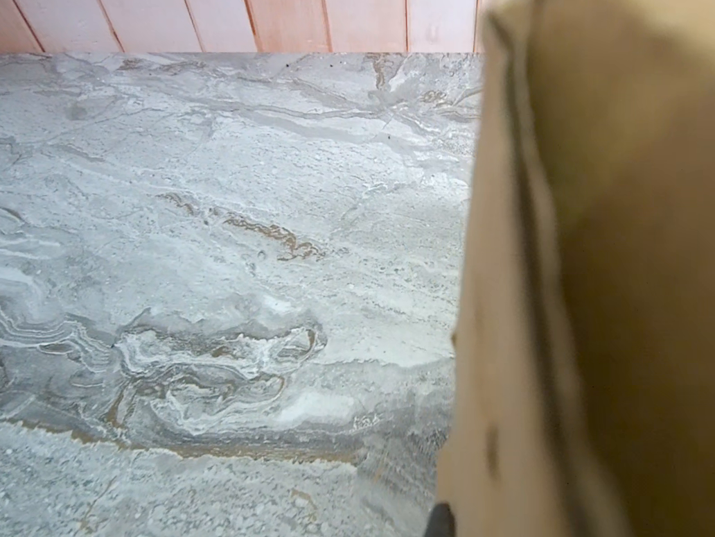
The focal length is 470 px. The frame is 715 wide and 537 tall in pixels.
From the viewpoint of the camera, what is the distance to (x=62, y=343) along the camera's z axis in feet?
0.917

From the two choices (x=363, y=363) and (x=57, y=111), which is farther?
(x=57, y=111)

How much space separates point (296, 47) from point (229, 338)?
295mm

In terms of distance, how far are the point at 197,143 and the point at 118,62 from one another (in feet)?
0.473

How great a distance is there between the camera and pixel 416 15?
16.49 inches

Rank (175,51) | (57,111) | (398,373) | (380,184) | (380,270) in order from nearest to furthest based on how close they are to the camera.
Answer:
(398,373) < (380,270) < (380,184) < (57,111) < (175,51)

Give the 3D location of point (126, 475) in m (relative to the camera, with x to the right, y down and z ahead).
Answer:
(-0.095, 0.083, 0.231)

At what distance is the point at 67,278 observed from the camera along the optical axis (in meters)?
0.307

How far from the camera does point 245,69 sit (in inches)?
17.11

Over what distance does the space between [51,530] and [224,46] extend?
376 millimetres

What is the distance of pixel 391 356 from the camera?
0.804 ft

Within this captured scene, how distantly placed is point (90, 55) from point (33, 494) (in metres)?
0.366

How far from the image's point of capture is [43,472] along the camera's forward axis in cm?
23.8

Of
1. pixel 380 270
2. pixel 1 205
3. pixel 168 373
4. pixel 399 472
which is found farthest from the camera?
pixel 1 205

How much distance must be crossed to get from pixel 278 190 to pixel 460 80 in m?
0.185

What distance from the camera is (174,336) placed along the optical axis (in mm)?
272

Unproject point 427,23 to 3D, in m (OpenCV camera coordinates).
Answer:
(0.066, -0.211, 0.422)

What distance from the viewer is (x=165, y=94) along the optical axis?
0.419 m

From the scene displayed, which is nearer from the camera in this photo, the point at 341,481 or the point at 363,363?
the point at 341,481

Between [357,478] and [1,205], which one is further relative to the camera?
[1,205]

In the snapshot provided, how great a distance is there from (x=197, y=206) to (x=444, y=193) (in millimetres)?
160

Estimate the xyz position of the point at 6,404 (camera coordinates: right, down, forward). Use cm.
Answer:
(-15.8, 5.8, 26.2)

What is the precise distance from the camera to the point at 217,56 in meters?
0.452
